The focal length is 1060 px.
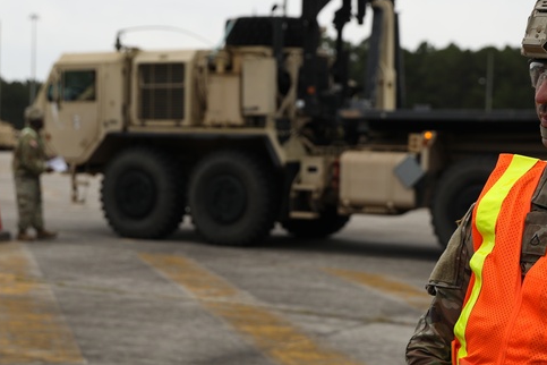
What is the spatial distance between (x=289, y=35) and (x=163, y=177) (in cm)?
244

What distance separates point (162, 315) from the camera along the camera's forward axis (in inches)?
328

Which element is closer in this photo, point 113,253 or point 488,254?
point 488,254

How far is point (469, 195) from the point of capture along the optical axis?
1203cm

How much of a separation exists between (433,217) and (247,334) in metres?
5.01

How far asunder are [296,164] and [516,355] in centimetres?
1130

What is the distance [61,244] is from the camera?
13161 mm

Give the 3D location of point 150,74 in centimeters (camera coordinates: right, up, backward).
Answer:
(-166, 145, -1427)

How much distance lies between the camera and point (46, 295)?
922 cm

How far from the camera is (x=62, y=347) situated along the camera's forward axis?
281 inches

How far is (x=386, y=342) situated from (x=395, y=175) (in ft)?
16.8

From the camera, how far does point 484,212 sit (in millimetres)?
2406

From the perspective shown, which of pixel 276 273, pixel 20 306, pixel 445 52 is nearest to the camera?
pixel 20 306

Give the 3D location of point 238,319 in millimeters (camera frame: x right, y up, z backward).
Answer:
(-274, -1064, -8263)

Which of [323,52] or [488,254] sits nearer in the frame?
[488,254]

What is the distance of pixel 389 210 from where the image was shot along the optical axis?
12.8 m

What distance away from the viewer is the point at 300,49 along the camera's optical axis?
13.6 metres

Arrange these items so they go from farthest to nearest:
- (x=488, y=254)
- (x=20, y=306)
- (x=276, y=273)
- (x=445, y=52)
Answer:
(x=445, y=52) > (x=276, y=273) > (x=20, y=306) > (x=488, y=254)

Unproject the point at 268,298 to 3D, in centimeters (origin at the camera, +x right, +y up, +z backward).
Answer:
(-4, -102, -932)

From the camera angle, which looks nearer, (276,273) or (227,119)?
(276,273)

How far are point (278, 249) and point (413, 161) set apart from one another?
6.93ft

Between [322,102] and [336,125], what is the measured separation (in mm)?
350

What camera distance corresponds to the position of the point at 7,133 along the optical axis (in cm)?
5596
